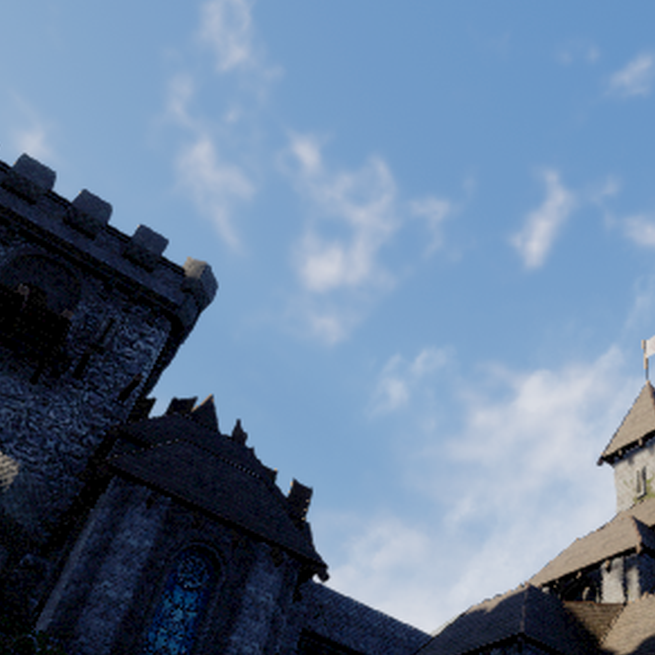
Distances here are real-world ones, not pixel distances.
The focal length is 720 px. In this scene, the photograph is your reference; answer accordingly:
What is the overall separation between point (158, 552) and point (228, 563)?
6.50 feet

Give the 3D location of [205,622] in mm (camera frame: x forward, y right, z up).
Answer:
(18274, -3261, -7923)

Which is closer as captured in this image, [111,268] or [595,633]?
[595,633]

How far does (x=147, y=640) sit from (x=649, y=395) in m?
32.8

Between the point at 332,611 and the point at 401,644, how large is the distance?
14.2 ft

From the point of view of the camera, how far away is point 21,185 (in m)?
30.0

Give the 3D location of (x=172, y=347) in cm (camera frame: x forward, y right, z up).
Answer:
(3291, -697, -117)

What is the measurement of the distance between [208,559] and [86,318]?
42.3ft

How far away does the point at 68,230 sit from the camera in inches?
1197

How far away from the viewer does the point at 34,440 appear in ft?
81.7

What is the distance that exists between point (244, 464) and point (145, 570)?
8.21 meters

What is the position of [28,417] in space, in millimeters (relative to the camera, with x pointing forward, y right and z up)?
(25287, -10435, -3320)

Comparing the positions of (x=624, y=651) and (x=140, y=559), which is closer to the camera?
(x=140, y=559)

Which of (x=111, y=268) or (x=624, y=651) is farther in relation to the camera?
(x=111, y=268)

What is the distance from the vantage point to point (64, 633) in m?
16.4

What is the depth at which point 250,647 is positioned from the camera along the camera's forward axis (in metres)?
18.3

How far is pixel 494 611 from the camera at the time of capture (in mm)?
22754

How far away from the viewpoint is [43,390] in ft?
85.9

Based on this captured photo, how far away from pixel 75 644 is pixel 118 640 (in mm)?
1094

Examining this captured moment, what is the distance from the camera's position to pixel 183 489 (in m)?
20.1

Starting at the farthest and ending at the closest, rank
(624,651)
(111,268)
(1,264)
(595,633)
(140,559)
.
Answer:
(111,268) → (1,264) → (595,633) → (624,651) → (140,559)

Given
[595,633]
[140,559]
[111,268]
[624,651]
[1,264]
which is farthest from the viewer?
[111,268]

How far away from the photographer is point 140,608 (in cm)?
1765
